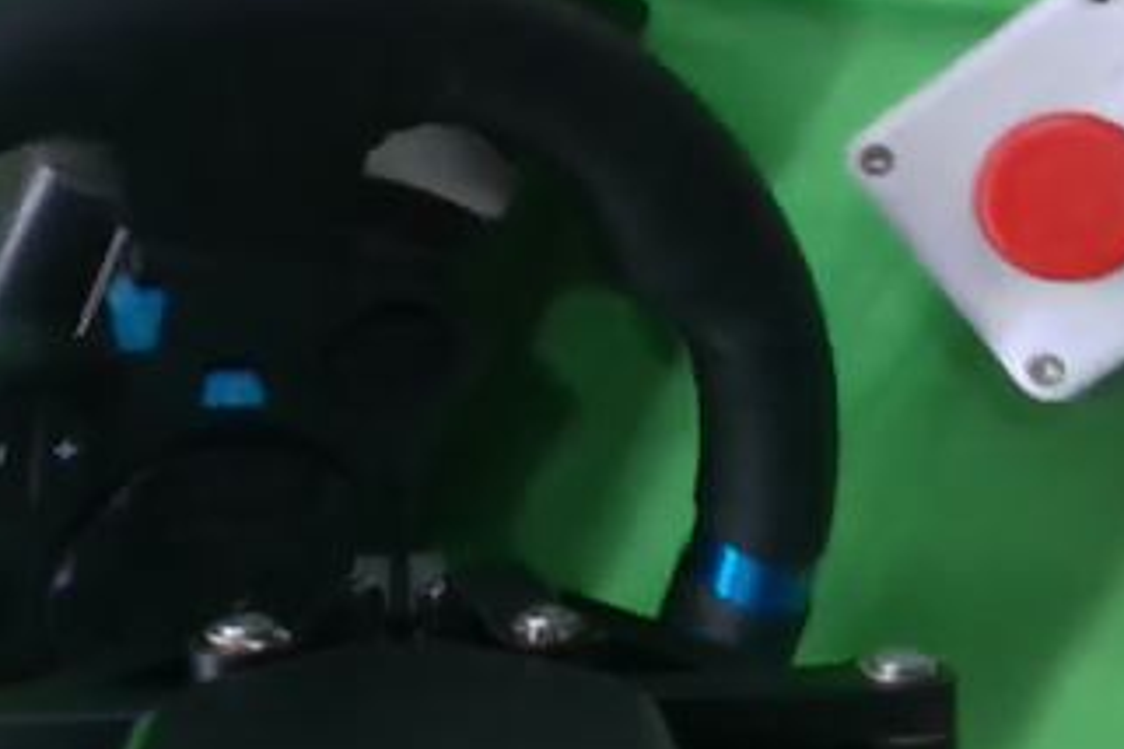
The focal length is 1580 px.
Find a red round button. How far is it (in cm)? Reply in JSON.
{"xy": [1069, 180], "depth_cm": 31.4}
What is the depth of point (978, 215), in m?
0.323
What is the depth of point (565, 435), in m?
0.461
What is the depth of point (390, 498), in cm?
32.8
